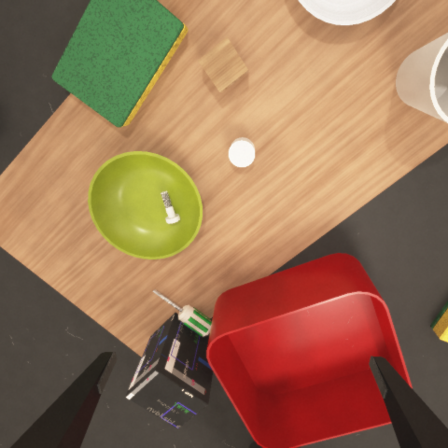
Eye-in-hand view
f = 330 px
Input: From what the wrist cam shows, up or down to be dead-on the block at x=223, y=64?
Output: up
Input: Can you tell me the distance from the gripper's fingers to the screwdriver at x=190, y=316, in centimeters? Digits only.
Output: 29.5
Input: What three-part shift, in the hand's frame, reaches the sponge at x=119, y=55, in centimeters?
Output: left by 11.2, up by 11.0, forward by 23.4
